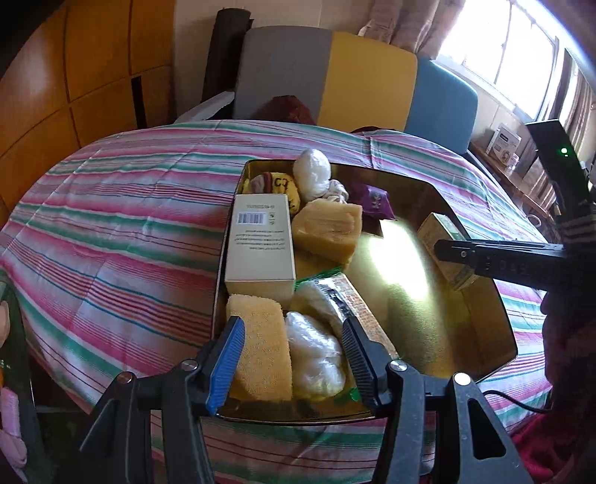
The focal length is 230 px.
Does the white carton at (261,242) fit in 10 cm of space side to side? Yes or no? Yes.
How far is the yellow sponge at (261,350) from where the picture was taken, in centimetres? Roughly 12.1 cm.
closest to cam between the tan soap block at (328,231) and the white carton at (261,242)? The white carton is closest.
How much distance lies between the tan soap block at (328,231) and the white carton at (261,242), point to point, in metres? Straight line: 0.071 m.
